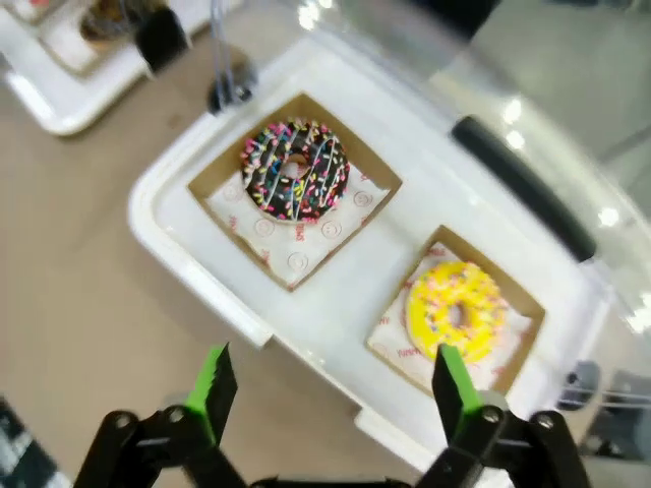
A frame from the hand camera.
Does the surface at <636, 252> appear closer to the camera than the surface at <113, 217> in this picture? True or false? True.
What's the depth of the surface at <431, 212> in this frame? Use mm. Its depth is about 346 mm.
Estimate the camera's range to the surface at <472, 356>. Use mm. The depth is 291 mm.
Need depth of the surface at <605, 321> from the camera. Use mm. About 356 mm.
